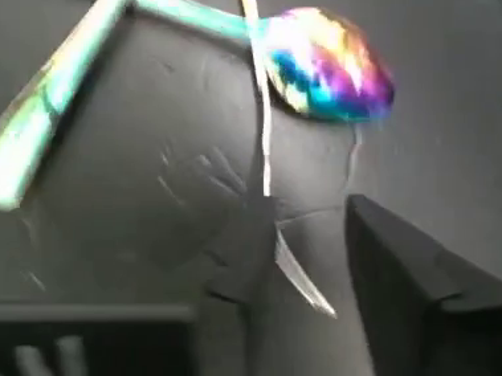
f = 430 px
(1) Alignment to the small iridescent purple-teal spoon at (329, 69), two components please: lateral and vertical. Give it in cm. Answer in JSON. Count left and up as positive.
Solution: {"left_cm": -1.0, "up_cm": 2.7}
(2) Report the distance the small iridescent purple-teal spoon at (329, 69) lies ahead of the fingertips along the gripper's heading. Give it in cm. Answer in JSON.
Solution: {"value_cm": 5.1}
